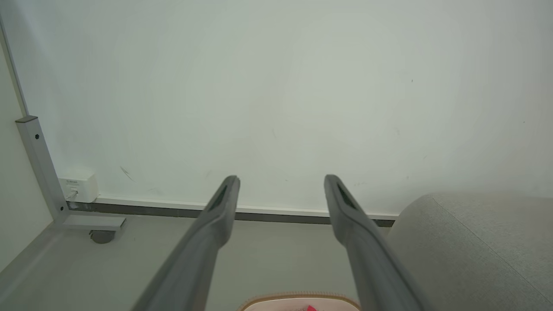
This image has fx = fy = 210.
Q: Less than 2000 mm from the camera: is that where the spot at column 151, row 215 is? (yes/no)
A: Yes.
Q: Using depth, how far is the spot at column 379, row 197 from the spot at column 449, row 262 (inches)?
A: ~15.9 in.
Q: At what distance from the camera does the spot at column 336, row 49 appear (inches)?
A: ~23.1 in.
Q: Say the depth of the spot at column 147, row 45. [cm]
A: ~53.6 cm.
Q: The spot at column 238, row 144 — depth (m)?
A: ~0.686 m.
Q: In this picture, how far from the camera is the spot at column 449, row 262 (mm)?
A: ~460 mm.
